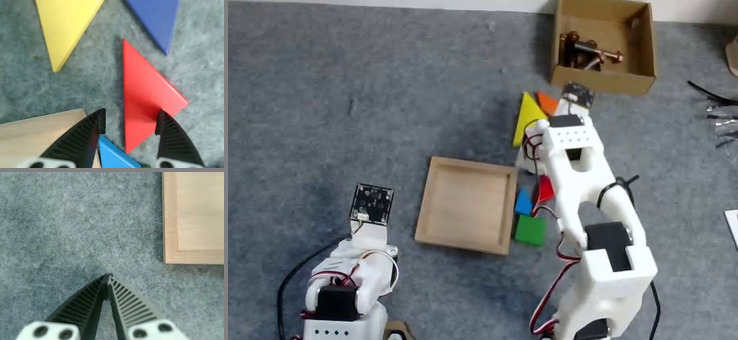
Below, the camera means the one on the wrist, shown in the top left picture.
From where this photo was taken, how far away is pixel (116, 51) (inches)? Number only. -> 4.7
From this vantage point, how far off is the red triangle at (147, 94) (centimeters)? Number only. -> 11.8
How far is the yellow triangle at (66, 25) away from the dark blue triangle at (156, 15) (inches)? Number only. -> 2.4
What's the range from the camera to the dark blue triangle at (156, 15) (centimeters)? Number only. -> 10.2
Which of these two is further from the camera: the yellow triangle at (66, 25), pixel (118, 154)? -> pixel (118, 154)
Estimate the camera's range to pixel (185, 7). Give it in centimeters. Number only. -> 10.7
